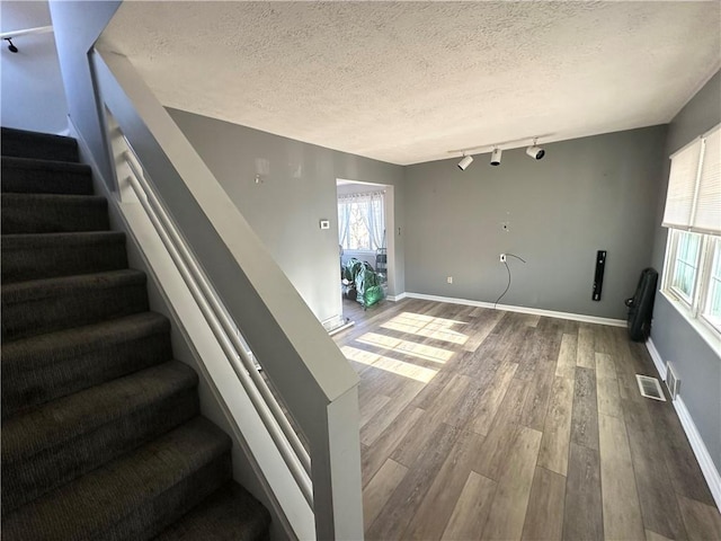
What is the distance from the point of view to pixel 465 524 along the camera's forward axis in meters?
1.46

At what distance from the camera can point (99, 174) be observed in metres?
1.64

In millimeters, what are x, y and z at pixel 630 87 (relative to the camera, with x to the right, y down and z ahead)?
(1994, -1353, 2184)

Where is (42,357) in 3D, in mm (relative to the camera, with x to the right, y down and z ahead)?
(-1088, 298, 1010)

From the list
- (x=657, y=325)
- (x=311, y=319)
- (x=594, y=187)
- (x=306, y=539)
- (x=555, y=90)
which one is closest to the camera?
(x=311, y=319)

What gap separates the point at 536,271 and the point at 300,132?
369 cm

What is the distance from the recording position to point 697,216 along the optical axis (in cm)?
212

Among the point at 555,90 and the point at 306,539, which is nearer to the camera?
the point at 306,539

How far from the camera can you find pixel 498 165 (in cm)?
429

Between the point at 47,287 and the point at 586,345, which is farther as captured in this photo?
the point at 586,345

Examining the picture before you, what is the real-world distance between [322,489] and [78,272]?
1.50 metres

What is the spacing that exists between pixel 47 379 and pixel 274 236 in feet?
7.60

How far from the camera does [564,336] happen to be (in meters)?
3.60

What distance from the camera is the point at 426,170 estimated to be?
5004 millimetres

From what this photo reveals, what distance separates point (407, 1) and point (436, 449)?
7.95ft

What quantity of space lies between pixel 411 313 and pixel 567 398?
2406 millimetres

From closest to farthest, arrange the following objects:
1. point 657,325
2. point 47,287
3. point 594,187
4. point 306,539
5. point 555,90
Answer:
point 306,539, point 47,287, point 555,90, point 657,325, point 594,187

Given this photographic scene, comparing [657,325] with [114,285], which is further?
[657,325]

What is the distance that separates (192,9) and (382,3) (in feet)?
2.71

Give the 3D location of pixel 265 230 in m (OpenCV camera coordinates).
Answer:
(-1.00, -0.42, 3.12)

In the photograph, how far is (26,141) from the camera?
167 centimetres

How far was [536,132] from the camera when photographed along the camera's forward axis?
10.9 ft

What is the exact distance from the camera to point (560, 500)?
5.14 ft
